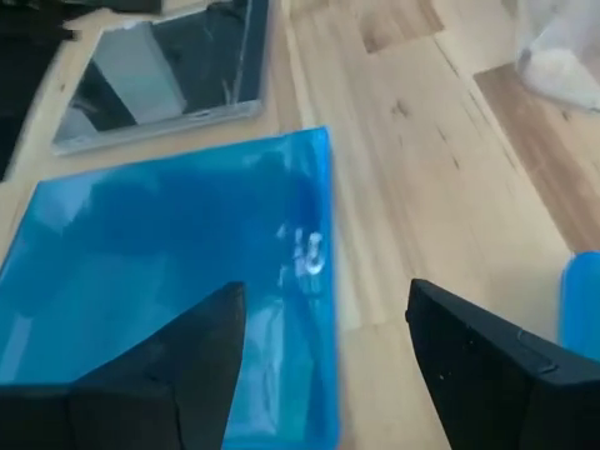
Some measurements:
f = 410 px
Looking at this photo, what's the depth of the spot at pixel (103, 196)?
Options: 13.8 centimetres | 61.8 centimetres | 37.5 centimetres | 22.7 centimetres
22.7 centimetres
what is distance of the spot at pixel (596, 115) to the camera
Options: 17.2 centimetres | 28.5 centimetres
17.2 centimetres
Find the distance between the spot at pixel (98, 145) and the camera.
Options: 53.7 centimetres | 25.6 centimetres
25.6 centimetres
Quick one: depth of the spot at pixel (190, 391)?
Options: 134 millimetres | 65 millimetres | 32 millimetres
65 millimetres
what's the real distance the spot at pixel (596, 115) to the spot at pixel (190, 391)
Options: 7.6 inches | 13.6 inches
7.6 inches
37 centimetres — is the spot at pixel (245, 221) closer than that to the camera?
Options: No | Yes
Yes
